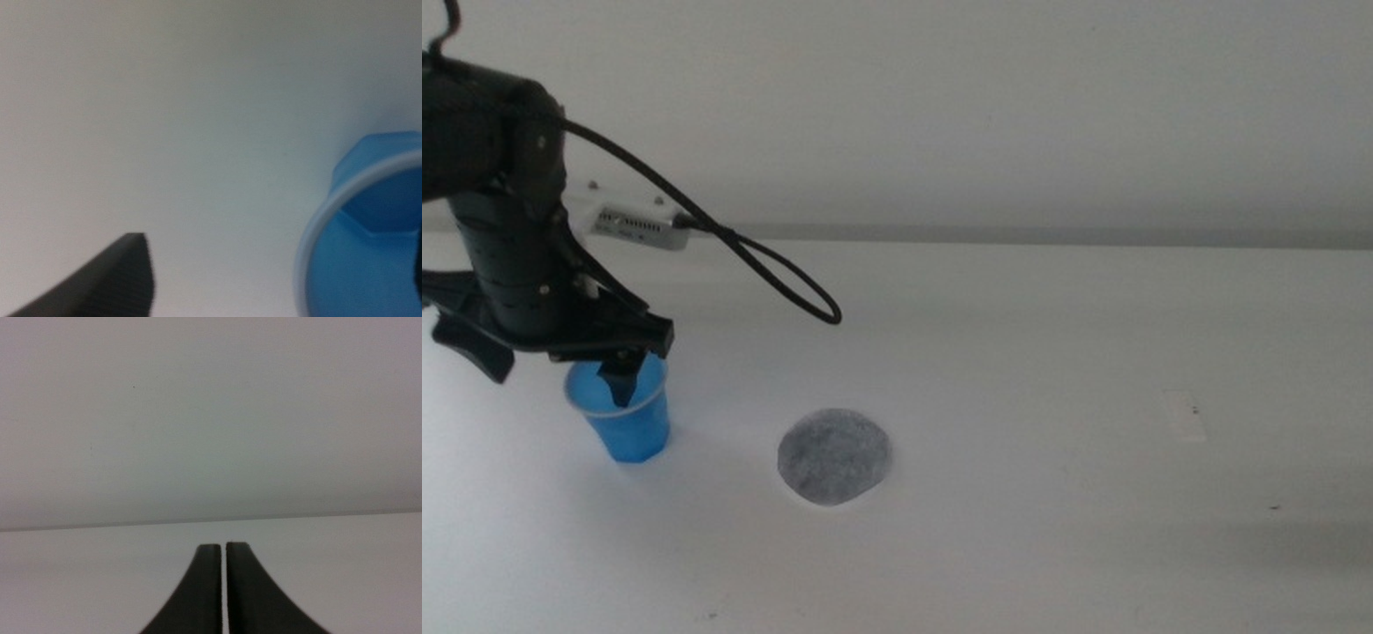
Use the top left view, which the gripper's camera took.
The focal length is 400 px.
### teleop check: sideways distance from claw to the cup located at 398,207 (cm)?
5.1 centimetres right

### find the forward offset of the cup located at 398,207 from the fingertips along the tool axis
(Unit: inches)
1.9 inches

